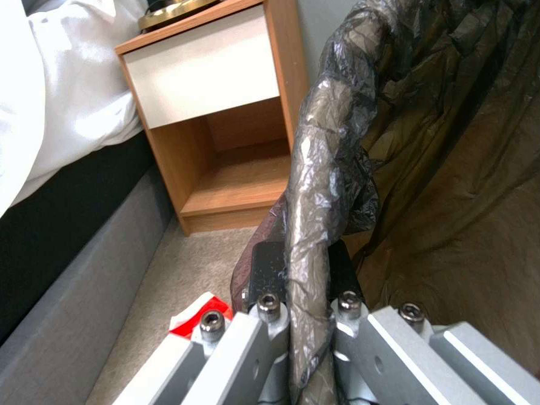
<question>Depth estimate for the spot at (243, 99), please. I need it in cm. No need to be exact.</question>
<answer>~66 cm</answer>
<question>The spot at (75, 74): less than 37 cm from camera?</question>
<answer>nope</answer>
<question>What distance separates the spot at (286, 16) from the camera, in cm? No need to be exact.</question>
<answer>~67 cm</answer>
<question>How much distance separates the camera from the spot at (142, 132), in cm? No need to be exact.</question>
<answer>~77 cm</answer>
